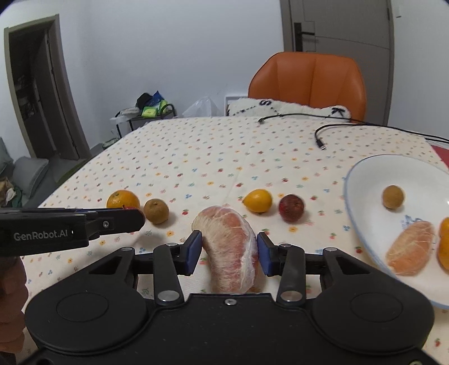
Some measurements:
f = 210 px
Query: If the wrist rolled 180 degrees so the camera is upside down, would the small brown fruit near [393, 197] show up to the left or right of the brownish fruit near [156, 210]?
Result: left
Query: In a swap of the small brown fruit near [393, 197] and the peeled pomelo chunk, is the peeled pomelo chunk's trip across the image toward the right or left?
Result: right
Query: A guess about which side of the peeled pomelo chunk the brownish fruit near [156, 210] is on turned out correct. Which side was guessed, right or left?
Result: left
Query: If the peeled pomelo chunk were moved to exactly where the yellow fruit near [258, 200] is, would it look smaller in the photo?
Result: yes
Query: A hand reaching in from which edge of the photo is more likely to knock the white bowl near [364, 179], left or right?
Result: right
